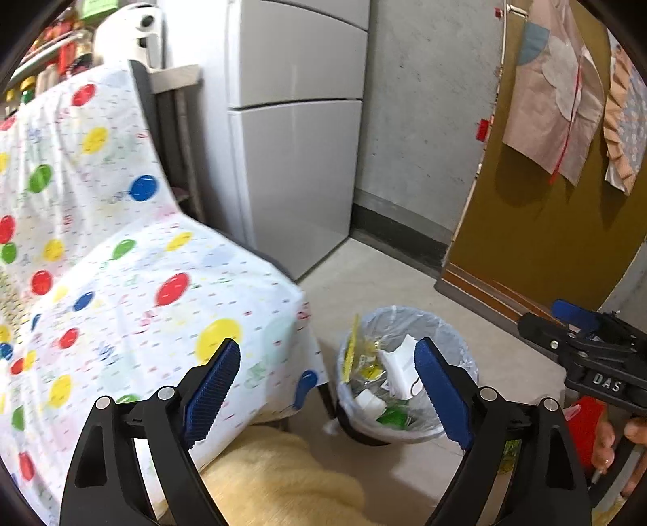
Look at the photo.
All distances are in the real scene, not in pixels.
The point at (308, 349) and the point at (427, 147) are 0.804 m apart.
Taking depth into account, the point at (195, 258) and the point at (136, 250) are 0.141 m apart.
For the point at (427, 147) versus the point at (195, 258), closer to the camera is the point at (195, 258).
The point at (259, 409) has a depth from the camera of 0.188 m.
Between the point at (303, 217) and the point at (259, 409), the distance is 0.624 m.
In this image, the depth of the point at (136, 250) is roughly 0.310 m.
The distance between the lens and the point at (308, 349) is 0.259 m.
